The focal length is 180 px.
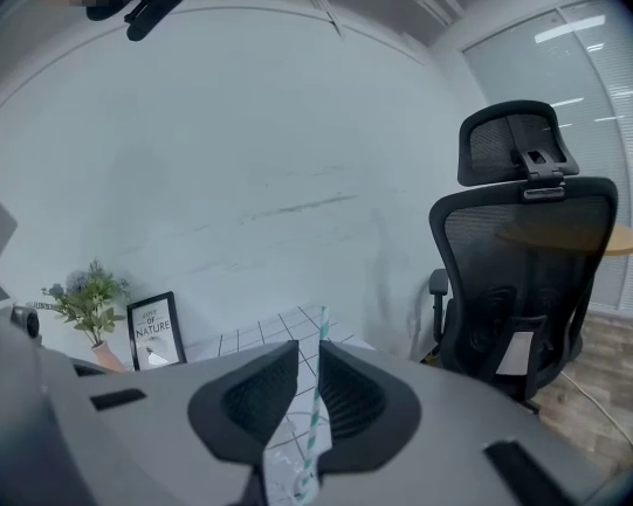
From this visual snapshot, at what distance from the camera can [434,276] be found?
791mm

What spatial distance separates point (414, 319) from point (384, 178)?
73.9 cm

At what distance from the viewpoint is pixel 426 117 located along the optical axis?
90.1cm

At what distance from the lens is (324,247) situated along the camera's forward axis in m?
0.609

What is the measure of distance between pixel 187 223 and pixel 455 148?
174.5 cm

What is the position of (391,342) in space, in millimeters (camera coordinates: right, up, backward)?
(377, -445, -792)

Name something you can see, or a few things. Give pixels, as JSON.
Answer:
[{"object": "black office chair", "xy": [524, 261]}, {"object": "straw", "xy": [311, 424]}]

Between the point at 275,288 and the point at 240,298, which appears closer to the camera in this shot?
the point at 240,298

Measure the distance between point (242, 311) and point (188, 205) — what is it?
0.354 metres

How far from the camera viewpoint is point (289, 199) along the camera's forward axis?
550 millimetres

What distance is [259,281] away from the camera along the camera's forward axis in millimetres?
519

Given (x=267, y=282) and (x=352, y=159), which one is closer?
(x=267, y=282)

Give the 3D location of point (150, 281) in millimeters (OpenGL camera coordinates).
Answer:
(-469, -79, -379)

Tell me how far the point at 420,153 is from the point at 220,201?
1.033 meters

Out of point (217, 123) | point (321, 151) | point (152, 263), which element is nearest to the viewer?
point (152, 263)

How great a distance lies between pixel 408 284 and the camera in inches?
32.23

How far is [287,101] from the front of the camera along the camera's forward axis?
1.729 feet

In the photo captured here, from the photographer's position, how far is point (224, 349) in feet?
1.294
